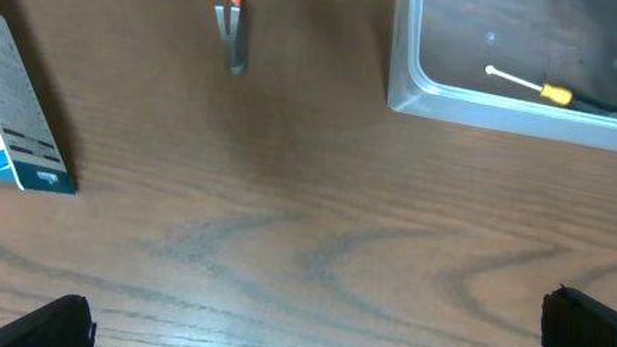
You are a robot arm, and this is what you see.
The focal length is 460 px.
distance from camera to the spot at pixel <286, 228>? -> About 34.3 cm.
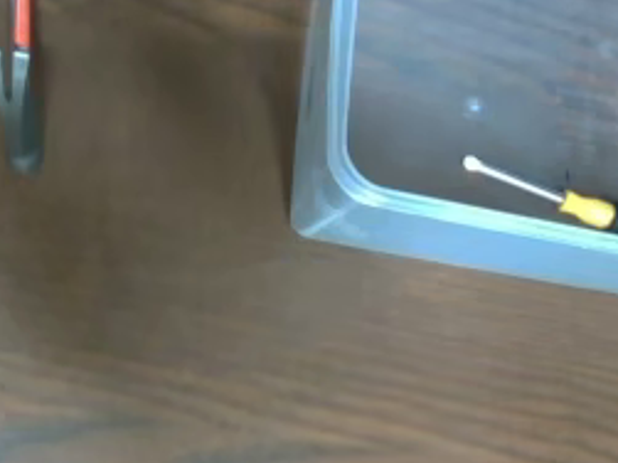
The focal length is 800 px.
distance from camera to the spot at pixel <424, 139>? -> About 40.4 cm.
